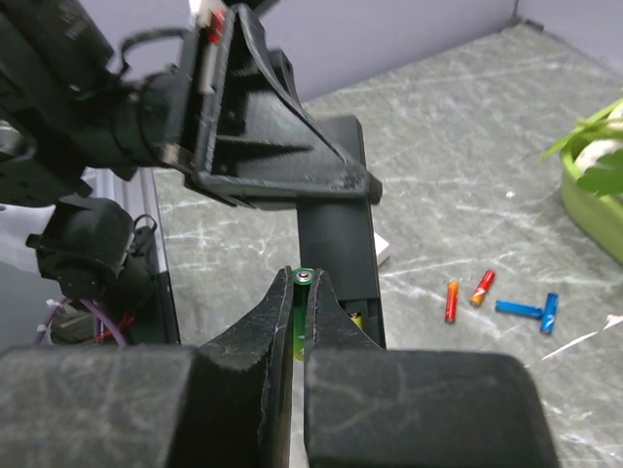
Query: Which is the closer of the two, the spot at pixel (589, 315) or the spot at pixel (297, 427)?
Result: spot at pixel (297, 427)
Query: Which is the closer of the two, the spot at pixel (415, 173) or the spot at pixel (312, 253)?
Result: spot at pixel (312, 253)
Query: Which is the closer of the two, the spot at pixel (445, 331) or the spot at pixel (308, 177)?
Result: spot at pixel (308, 177)
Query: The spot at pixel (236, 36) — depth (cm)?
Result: 20.5
